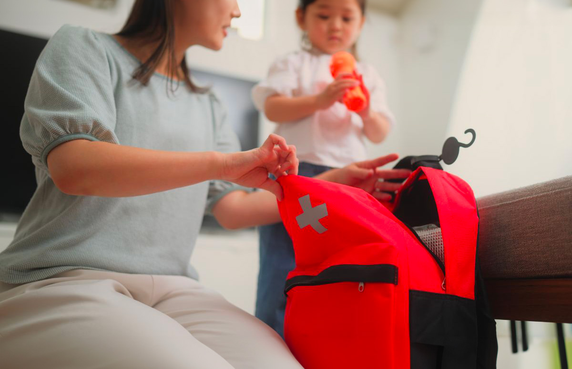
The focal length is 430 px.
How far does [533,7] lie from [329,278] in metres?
1.69

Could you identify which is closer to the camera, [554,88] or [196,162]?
[196,162]

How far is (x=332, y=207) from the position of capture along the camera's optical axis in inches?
24.8

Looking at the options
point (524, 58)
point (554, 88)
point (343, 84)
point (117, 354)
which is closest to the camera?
point (117, 354)

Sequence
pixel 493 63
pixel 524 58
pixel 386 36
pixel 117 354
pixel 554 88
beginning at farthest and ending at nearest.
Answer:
pixel 386 36, pixel 493 63, pixel 524 58, pixel 554 88, pixel 117 354

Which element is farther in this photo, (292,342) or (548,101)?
(548,101)

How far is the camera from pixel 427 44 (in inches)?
111

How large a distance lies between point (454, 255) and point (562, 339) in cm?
76

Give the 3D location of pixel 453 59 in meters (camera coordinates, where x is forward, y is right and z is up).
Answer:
(2.56, 0.99, 0.74)

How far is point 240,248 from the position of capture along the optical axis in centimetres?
223

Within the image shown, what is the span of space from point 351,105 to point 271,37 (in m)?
1.81

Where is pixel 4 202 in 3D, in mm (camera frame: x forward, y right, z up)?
(1905, -1239, -80)

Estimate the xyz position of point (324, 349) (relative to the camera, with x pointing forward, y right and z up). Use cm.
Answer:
(60, 5, -23)

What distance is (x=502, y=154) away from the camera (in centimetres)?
111

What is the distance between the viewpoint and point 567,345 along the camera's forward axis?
1480mm

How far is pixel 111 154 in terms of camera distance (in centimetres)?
62

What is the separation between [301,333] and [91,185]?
38 centimetres

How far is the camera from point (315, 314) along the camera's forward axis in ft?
2.05

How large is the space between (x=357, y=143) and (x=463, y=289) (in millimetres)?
596

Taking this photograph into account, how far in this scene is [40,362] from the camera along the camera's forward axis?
0.52m

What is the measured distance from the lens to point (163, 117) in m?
0.87

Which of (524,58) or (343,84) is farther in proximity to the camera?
(524,58)

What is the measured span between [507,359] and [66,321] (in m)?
1.28
